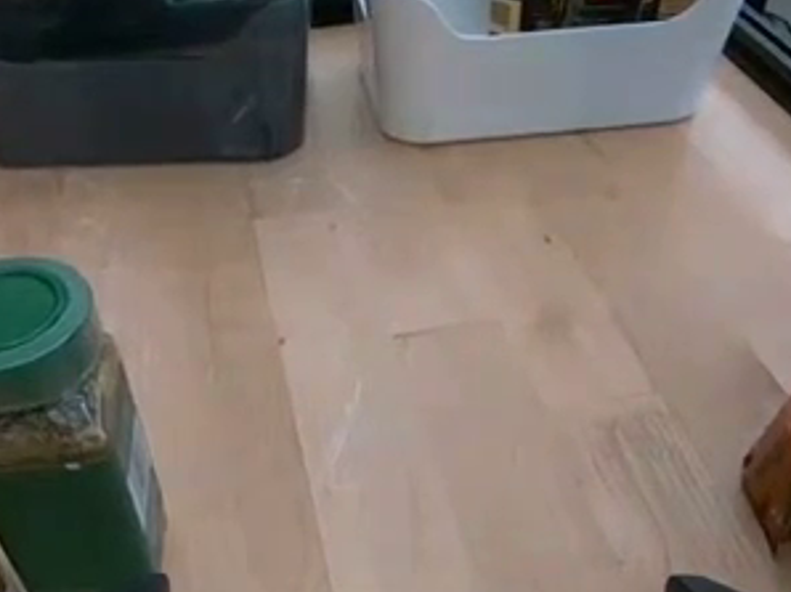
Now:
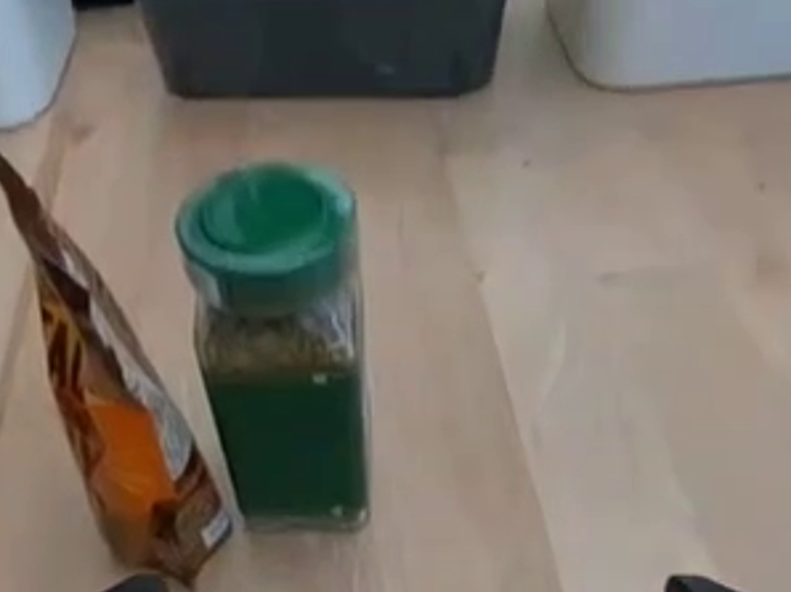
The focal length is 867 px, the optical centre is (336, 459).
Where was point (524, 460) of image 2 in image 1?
[314, 522]
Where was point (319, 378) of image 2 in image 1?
[73, 465]
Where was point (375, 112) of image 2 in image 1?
[189, 177]
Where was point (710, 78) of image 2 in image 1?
[505, 137]
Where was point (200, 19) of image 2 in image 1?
[5, 92]
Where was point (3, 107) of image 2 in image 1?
out of view
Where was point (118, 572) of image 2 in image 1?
out of view
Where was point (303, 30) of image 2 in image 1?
[110, 100]
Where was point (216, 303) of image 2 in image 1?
out of view
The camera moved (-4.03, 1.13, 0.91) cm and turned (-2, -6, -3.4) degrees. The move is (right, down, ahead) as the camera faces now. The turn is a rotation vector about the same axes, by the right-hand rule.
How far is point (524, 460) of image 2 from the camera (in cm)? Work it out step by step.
In image 1: (314, 522)
Lens distortion: small
Corrected for the turn = (314, 522) rotated by (2, 6, 3.4) degrees = (402, 493)
Shift in x = 402 − 524 = -122 px
Pixels from centre = 402 − 336 = 66 px
Depth = (focal length × move right − pixels from centre × move ahead) ÷ shift = (867 × (-4.03) − 66 × 0.91) ÷ (-122) = (-3494.01 − 60.06) ÷ (-122) = -3554.07 ÷ (-122) = 29.1 cm
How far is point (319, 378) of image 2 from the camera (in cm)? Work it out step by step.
In image 1: (73, 465)
Lens distortion: small
Corrected for the turn = (73, 465) rotated by (2, 6, 3.4) degrees = (170, 422)
Shift in x = 170 − 319 = -149 px
Pixels from centre = 170 − 336 = -166 px
Depth = (focal length × move right − pixels from centre × move ahead) ÷ shift = (867 × (-4.03) − (-166) × 0.91) ÷ (-149) = (-3494.01 − (-151.06)) ÷ (-149) = -3342.95 ÷ (-149) = 22.4 cm
